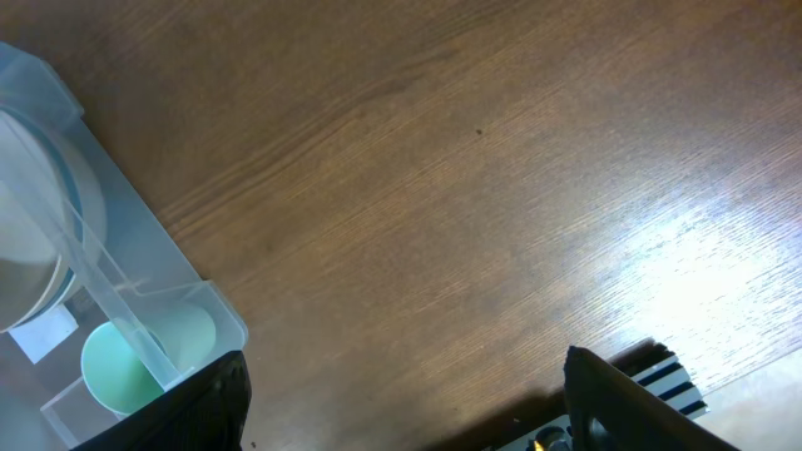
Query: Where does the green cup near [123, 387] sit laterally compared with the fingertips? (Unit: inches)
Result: 9.2 to the left
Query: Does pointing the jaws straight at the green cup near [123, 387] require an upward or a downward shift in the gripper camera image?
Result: down
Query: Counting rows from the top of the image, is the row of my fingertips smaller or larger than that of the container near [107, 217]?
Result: larger
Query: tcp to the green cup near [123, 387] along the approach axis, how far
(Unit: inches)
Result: 7.0
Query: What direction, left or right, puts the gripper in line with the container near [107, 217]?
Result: left
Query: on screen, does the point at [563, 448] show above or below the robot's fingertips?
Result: below
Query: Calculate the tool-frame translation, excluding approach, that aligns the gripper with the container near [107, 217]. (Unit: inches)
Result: 11.5 to the left / 3.5 down
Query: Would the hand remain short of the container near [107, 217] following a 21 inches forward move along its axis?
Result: no
